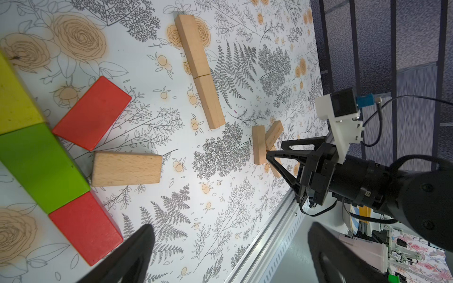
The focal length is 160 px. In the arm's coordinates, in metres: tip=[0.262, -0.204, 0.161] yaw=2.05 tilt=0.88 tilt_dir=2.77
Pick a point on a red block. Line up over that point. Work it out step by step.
Red block: pixel (82, 127)
Going straight down, the gripper lands at: (152, 189)
Offset right in the picture ≈ -0.067 m
Offset up in the picture ≈ 0.064 m
Picture right, in the arm's axes = (cos(yaw), sin(yaw)) = (cos(2.05), sin(2.05)) = (-0.461, 0.887)
Picture up, in the arm's axes = (-sin(yaw), cos(yaw)) = (-0.887, -0.461)
Move = offset right × picture right + offset up × picture up = -0.067 × (-0.461, 0.887) + 0.064 × (-0.887, -0.461) = (-0.026, -0.089) m
Target = tip + move = (0.262, -0.204) + (-0.026, -0.089) = (0.236, -0.293) m
Length of the move = √((-0.026)² + (-0.089)²) = 0.093 m
Lined up before moving (within 0.02 m)? 0.093 ≥ 0.02, so no
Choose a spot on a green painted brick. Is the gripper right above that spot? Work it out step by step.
Green painted brick: pixel (49, 168)
Going straight down, the gripper lands at: (152, 189)
Offset right in the picture ≈ -0.084 m
Offset up in the picture ≈ 0.033 m
Picture right, in the arm's axes = (cos(yaw), sin(yaw)) = (cos(2.05), sin(2.05)) = (-0.461, 0.887)
Picture up, in the arm's axes = (-sin(yaw), cos(yaw)) = (-0.887, -0.461)
Move = offset right × picture right + offset up × picture up = -0.084 × (-0.461, 0.887) + 0.033 × (-0.887, -0.461) = (0.009, -0.090) m
Target = tip + move = (0.262, -0.204) + (0.009, -0.090) = (0.271, -0.294) m
Length of the move = √(0.009² + (-0.090)²) = 0.090 m
Lined up (within 0.02 m)? 0.090 ≥ 0.02, so no
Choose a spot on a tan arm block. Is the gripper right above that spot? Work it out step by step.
Tan arm block: pixel (118, 168)
Going straight down, the gripper lands at: (152, 189)
Offset right in the picture ≈ -0.040 m
Offset up in the picture ≈ 0.029 m
Picture right, in the arm's axes = (cos(yaw), sin(yaw)) = (cos(2.05), sin(2.05)) = (-0.461, 0.887)
Picture up, in the arm's axes = (-sin(yaw), cos(yaw)) = (-0.887, -0.461)
Move = offset right × picture right + offset up × picture up = -0.040 × (-0.461, 0.887) + 0.029 × (-0.887, -0.461) = (-0.007, -0.049) m
Target = tip + move = (0.262, -0.204) + (-0.007, -0.049) = (0.255, -0.253) m
Length of the move = √((-0.007)² + (-0.049)²) = 0.049 m
Lined up (within 0.02 m)? 0.049 ≥ 0.02, so no
